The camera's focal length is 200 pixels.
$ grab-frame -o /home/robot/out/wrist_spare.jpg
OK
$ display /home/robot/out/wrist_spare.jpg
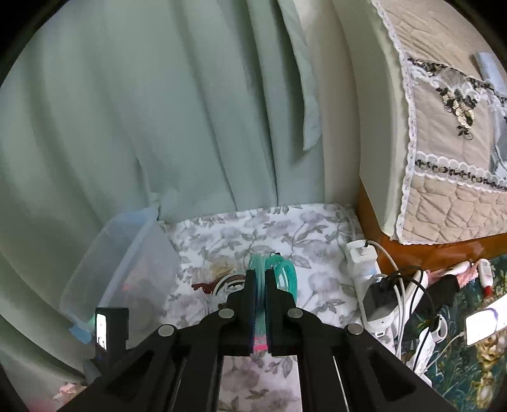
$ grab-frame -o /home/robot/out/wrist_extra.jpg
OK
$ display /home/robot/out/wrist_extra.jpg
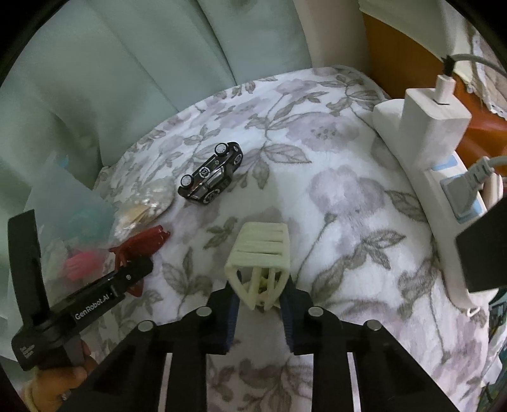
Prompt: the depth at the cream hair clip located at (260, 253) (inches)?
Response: 3.9

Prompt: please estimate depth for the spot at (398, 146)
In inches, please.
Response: 4.4

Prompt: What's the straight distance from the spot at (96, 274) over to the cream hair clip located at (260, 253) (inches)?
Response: 11.7

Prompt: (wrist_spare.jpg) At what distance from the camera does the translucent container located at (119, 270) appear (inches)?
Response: 10.6

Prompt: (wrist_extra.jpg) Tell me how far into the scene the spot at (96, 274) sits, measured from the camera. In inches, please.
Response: 8.9

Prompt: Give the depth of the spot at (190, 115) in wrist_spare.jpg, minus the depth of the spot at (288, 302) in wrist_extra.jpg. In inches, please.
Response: 11.6

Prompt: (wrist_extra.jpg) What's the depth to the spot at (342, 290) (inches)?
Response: 4.5

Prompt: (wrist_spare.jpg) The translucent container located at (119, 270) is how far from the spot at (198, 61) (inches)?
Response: 15.8

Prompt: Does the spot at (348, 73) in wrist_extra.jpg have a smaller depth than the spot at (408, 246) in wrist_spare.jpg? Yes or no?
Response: Yes

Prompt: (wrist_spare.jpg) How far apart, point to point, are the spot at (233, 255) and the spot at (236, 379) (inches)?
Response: 11.1

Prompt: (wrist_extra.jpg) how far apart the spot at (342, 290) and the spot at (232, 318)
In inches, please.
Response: 2.9

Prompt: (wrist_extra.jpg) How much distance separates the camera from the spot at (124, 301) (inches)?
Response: 7.4

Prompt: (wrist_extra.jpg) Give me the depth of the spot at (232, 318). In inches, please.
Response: 3.2

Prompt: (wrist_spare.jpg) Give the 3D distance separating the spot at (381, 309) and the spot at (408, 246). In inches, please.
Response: 6.1

